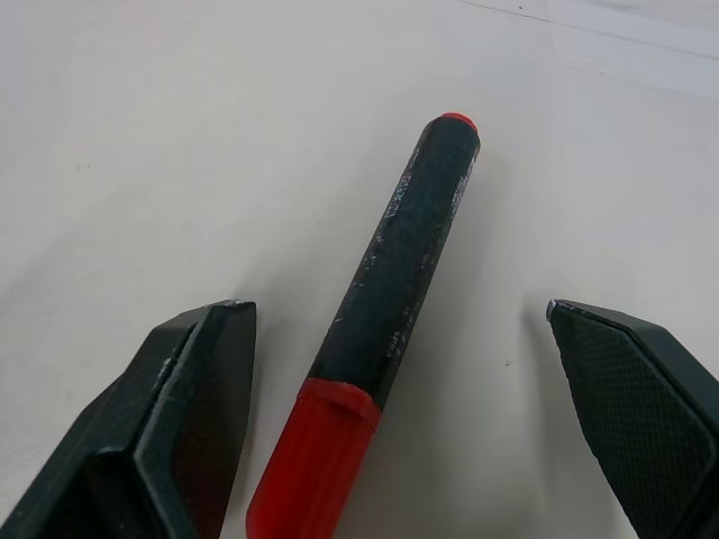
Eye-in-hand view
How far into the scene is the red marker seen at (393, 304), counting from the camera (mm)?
91 millimetres
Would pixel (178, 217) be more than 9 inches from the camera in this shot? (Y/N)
N
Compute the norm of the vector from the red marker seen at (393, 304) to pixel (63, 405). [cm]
7.2 centimetres
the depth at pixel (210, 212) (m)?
0.117 metres
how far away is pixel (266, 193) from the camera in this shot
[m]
0.122 metres
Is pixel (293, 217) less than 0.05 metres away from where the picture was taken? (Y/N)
N
